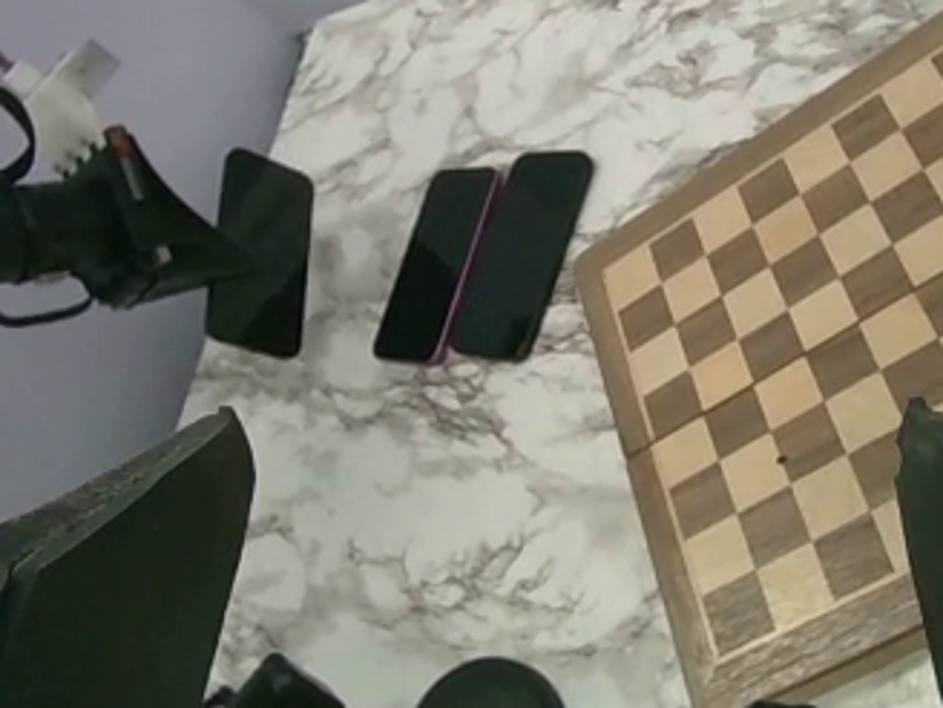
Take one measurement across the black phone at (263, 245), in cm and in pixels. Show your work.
Physical size ≈ 13.8 cm
Edges: (250, 350), (274, 161)
Size in pixels = sqrt((274 - 250)^2 + (350 - 161)^2) = 191 px
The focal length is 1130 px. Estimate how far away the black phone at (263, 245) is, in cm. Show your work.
Depth = focal length * physical size / size in pixels = 1130 * 13.8 / 191 = 81.6 cm
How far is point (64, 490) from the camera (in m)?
0.872
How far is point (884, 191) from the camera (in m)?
0.570
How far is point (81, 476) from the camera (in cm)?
88.3
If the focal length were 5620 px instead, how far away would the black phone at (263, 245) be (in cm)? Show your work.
Depth = focal length * physical size / size in pixels = 5620 * 13.8 / 191 = 406.1 cm
